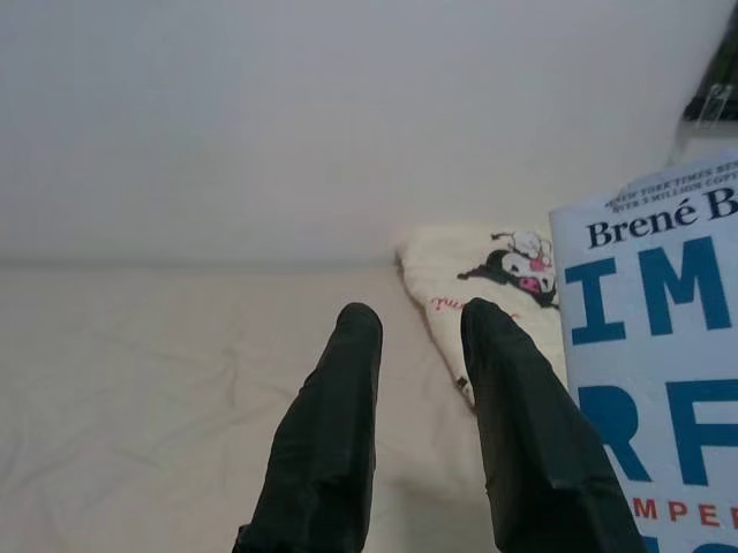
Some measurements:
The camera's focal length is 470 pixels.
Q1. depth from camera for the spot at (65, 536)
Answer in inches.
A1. about 18.2 inches

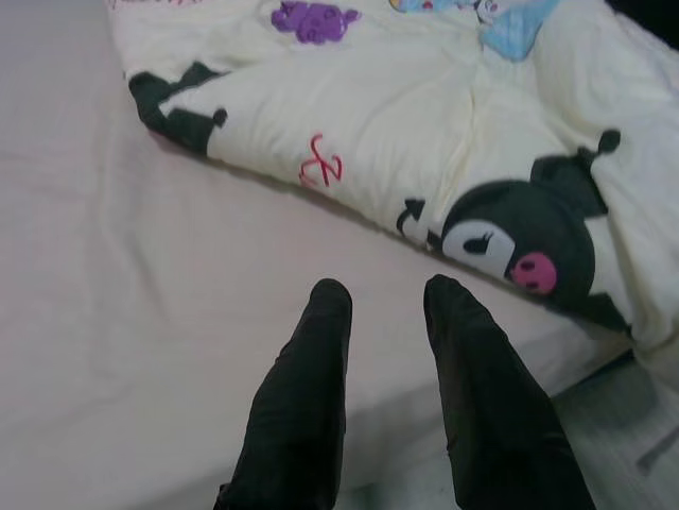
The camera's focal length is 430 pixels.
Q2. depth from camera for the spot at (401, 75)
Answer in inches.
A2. about 16.1 inches

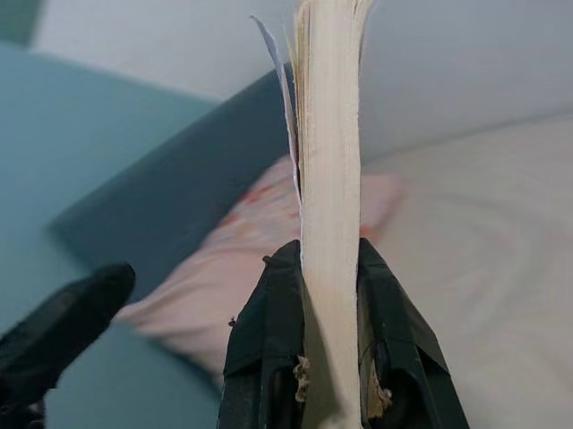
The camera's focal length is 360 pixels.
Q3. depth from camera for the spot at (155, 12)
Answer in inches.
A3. about 37.0 inches

